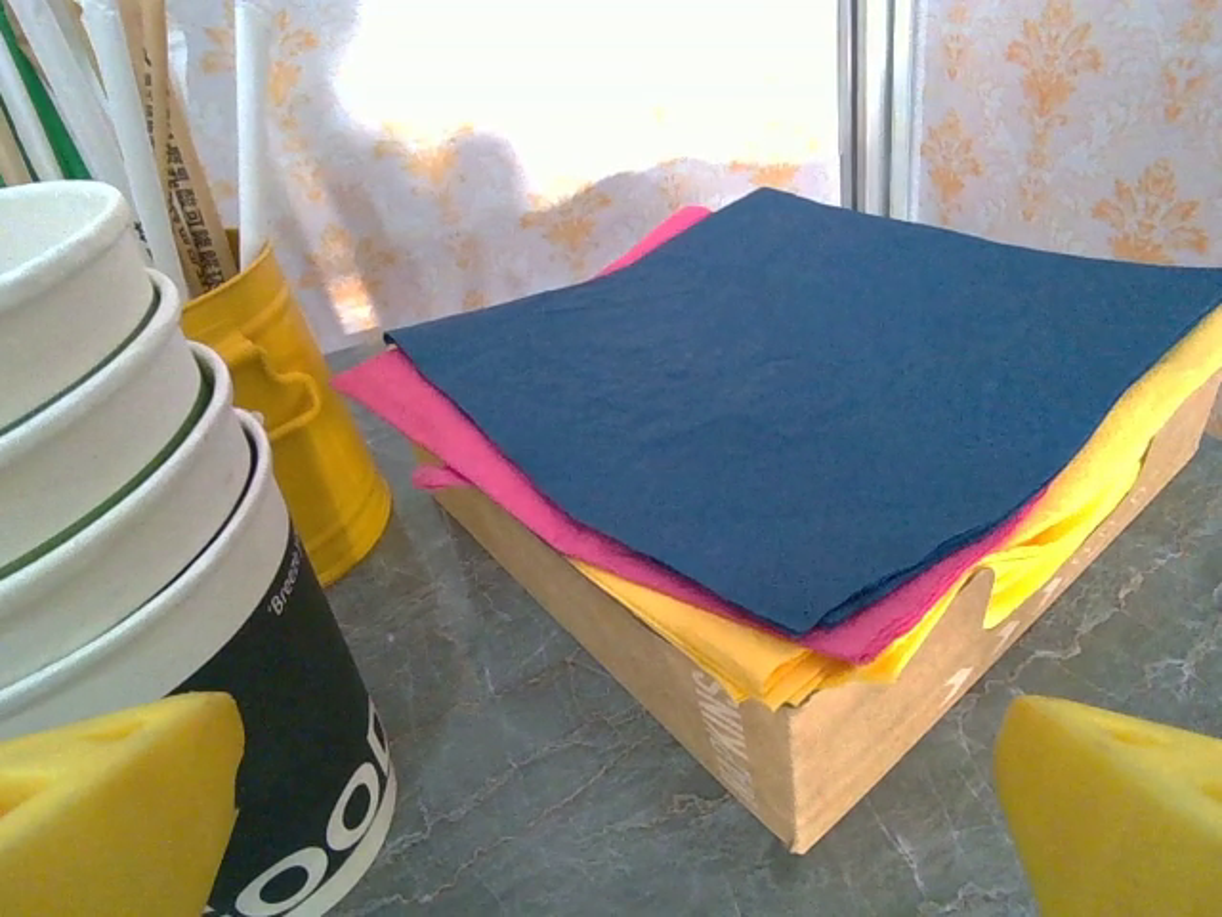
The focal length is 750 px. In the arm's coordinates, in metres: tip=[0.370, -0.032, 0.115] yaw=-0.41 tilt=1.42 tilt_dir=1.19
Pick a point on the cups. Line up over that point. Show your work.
Cups: at (180, 633)
Going straight down, the gripper lands at: (661, 850)
Offset right in the image: about -0.076 m
Offset up in the image: about 0.029 m
Image right, in the arm's axes = (cos(yaw), sin(yaw)) = (cos(-0.41), sin(-0.41)) = (0.917, -0.399)
Image up, in the arm's axes = (-sin(yaw), cos(yaw)) = (0.399, 0.917)
Move = offset right * image right + offset up * image up = -0.076 * (0.917, -0.399) + 0.029 * (0.399, 0.917) = (-0.058, 0.057) m
Goal = tip + move = (0.370, -0.032) + (-0.058, 0.057) = (0.312, 0.025) m
Length of the move = sqrt((-0.058)^2 + 0.057^2) = 0.081 m
Lined up before the move (within 0.02 m)? 0.081 >= 0.02, so no
